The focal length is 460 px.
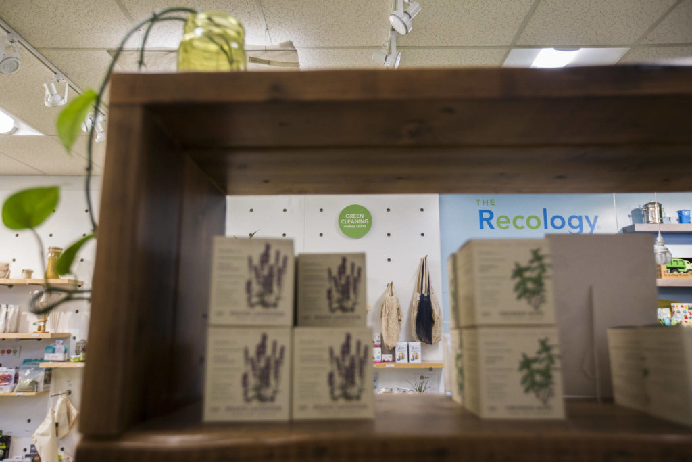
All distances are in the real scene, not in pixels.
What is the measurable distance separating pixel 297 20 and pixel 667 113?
2.16 metres

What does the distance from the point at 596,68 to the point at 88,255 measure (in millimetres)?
5590

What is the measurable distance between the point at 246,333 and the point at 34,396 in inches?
211

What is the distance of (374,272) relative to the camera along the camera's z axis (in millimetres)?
4828

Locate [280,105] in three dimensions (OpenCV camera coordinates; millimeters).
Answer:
(-101, -195, 714)

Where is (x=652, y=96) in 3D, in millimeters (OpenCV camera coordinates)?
(462, -203, 692)

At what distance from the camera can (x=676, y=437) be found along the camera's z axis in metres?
0.64

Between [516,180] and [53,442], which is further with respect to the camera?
[53,442]

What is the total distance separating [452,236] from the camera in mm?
4957

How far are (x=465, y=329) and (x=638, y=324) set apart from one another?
42 centimetres

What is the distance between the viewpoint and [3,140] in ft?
13.5

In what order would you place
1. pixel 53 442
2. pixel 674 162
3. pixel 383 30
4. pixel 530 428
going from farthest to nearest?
1. pixel 53 442
2. pixel 383 30
3. pixel 674 162
4. pixel 530 428

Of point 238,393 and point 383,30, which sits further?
point 383,30

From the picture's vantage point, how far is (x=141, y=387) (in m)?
0.71

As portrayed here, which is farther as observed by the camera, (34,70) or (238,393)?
(34,70)

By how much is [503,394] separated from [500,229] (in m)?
4.42

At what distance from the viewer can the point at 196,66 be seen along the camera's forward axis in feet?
2.73

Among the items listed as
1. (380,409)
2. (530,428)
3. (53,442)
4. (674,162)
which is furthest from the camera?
(53,442)

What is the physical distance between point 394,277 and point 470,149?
4.02 meters

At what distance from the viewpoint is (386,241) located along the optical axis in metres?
4.93

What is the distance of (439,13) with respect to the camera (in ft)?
7.95

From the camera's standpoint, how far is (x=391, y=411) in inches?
31.0

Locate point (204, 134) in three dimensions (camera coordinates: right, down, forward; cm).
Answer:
(-26, -17, 83)
